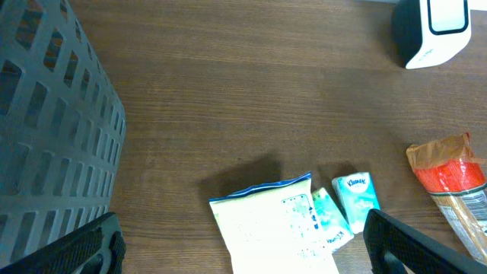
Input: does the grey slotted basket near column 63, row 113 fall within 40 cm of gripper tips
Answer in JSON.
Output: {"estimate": true}
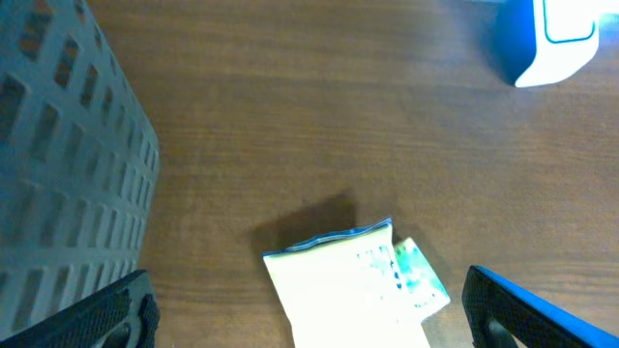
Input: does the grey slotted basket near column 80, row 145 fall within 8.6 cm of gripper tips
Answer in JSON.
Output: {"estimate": false}
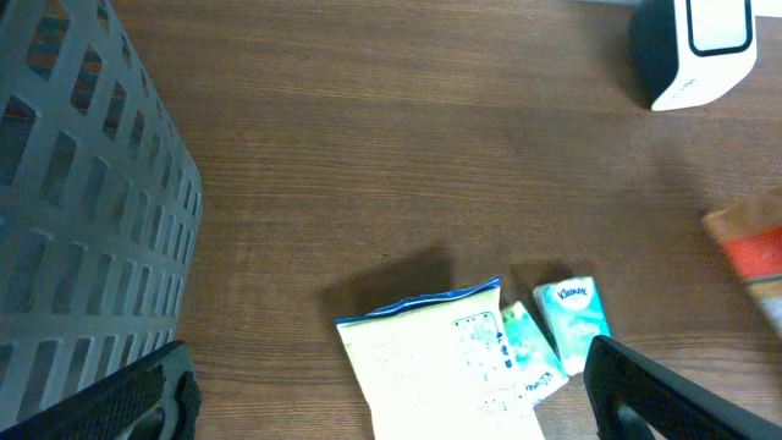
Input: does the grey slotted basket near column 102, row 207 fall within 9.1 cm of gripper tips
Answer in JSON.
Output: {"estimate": false}
